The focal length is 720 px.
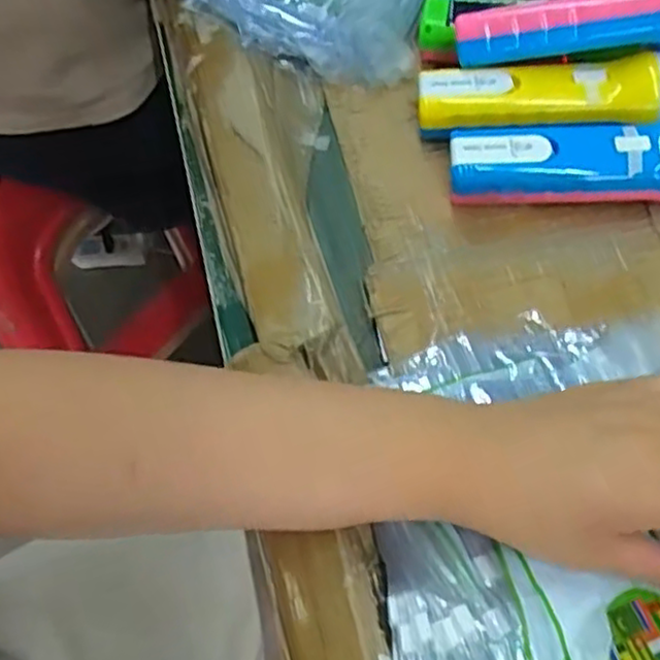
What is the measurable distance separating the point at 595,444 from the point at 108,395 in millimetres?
201

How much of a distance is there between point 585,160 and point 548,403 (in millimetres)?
175

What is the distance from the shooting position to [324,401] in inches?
12.41

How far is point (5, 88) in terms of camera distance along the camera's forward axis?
654 mm

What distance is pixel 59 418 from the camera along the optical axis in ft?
1.01

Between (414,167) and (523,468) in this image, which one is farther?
(414,167)

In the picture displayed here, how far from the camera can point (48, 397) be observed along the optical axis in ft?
1.02

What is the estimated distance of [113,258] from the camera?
1.40m

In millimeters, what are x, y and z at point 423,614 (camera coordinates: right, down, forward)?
(38, 114, 291)

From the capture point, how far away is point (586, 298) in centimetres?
40.2

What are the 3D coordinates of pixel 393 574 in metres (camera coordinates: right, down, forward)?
(0.029, 0.107, 0.317)

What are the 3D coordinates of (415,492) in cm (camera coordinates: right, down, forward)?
(3.6, 6.7, 30.0)

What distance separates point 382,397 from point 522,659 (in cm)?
11.7

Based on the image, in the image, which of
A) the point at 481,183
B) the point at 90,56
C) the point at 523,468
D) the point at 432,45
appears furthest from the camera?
the point at 90,56

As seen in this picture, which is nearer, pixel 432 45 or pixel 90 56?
pixel 432 45

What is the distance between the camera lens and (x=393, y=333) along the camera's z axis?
391 mm

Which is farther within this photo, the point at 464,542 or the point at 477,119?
the point at 477,119

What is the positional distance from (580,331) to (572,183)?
0.303 feet

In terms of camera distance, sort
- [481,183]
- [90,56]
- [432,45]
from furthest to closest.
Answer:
[90,56] > [432,45] > [481,183]

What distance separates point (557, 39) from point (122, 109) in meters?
0.40

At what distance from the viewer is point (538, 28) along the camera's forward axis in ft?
1.39

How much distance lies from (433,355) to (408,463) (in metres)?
0.08

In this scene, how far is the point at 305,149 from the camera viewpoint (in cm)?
47.3
